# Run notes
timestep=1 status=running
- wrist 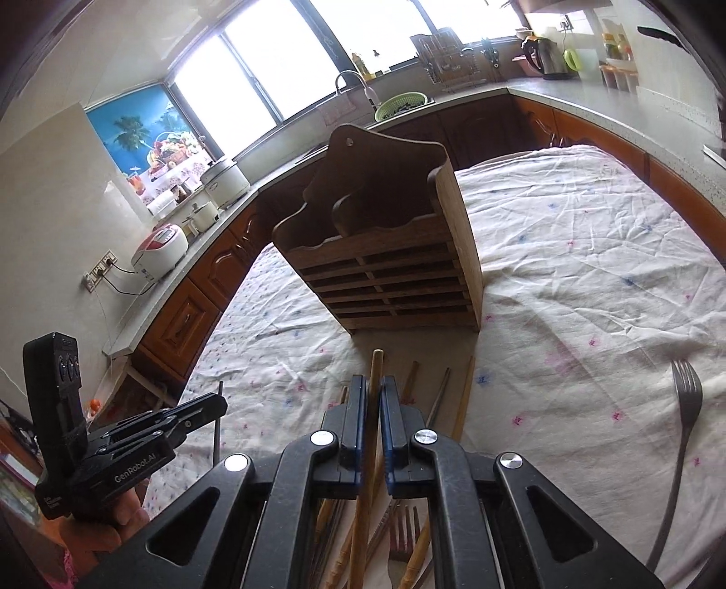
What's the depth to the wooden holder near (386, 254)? 0.20 meters.
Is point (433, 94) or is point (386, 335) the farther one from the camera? Point (433, 94).
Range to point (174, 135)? 1.51 meters.
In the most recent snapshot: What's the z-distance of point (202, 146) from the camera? 1.79 meters.
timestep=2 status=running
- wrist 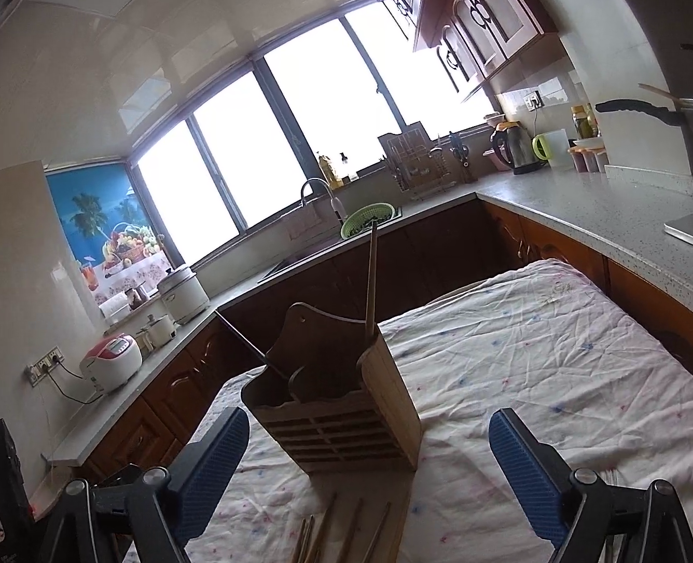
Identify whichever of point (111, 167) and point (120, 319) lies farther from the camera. Point (111, 167).
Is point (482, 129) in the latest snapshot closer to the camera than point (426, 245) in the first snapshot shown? No.
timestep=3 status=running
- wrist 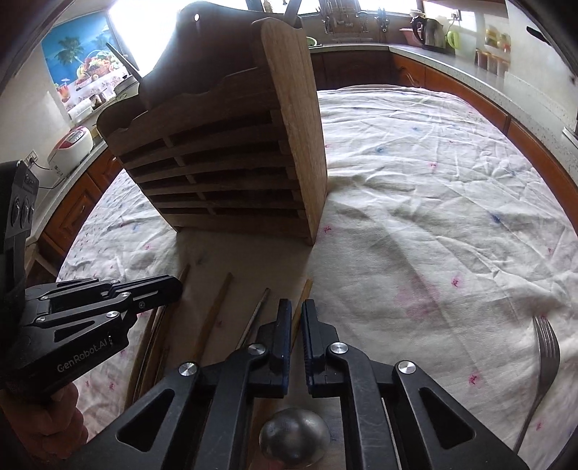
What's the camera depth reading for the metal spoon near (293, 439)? 0.08 meters.
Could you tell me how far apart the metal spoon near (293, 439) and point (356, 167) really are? 0.21 meters.
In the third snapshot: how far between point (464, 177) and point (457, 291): 0.12 meters.
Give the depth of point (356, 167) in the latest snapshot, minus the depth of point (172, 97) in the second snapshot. -1.63 meters.
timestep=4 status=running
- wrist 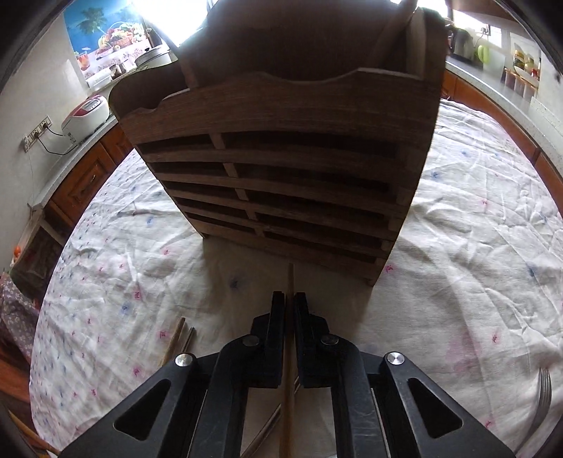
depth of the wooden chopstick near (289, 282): 0.13 meters.
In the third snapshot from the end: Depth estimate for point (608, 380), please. 0.23 meters.
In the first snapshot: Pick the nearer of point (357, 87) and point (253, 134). Point (357, 87).
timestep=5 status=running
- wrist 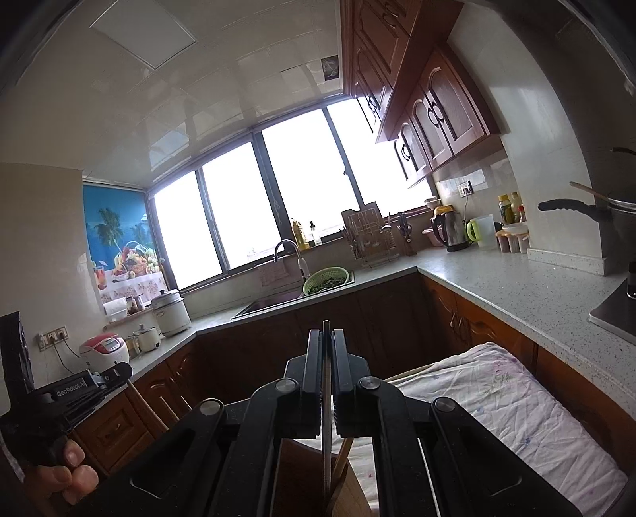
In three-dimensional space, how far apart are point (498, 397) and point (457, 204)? 1.60 meters.
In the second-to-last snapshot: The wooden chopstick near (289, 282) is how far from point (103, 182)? 1.09 meters.
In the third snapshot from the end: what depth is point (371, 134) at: 0.22 meters.
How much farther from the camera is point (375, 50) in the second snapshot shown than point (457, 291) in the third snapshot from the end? 1.64 meters.
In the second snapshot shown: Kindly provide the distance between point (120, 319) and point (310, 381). 1.84 meters.
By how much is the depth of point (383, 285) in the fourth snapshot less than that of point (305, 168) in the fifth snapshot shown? 1.85 meters.
